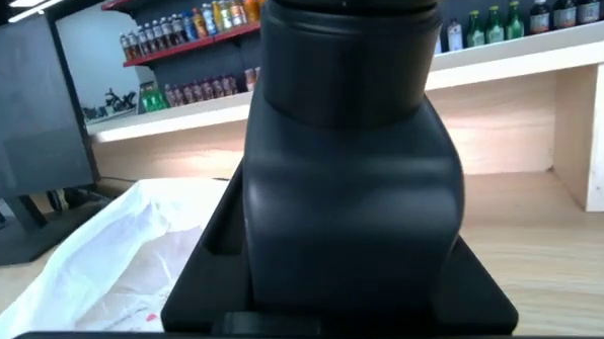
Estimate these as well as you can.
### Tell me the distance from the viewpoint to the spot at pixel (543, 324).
261 mm

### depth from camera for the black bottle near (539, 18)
1441 mm

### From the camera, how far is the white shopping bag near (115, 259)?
420 mm

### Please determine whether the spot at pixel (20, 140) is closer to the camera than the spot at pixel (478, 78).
no

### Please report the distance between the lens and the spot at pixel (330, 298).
67 mm

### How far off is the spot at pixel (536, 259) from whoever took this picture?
322 mm

